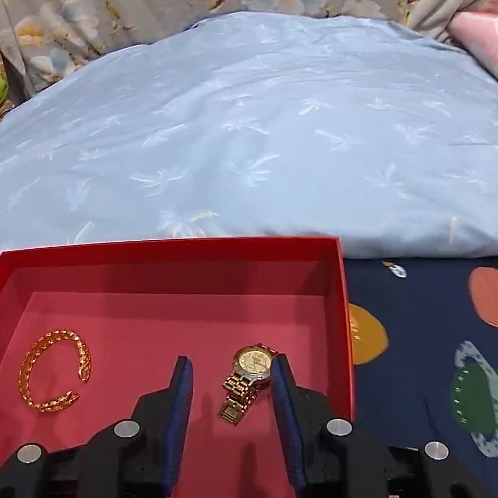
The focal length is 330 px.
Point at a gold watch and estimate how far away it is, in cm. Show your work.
Position in the image: (253, 361)
Edges: (230, 422), (261, 344)
Size in pixels = sqrt((261 - 230)^2 + (422 - 344)^2) = 84 px
Physical size ≈ 4.6 cm
Depth = focal length * physical size / size in pixels = 330 * 4.6 / 84 = 18.1 cm
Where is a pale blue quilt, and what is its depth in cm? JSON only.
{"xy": [367, 132], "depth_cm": 27.1}
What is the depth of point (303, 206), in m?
0.211
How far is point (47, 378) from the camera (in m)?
0.190
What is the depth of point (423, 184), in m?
0.211
